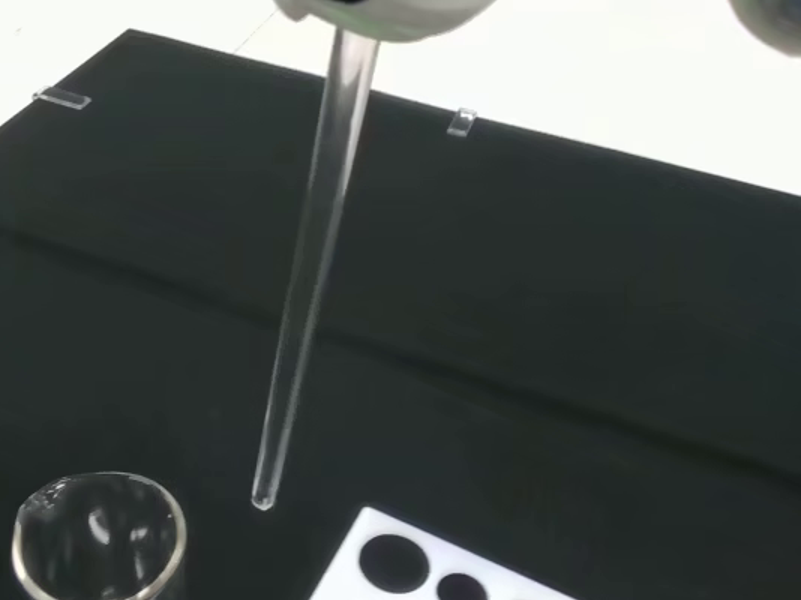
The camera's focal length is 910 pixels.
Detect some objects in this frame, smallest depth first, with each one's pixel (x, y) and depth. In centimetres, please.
clear plastic clip: [56, 95]; 81.3 cm
clear plastic clip: [461, 125]; 83.8 cm

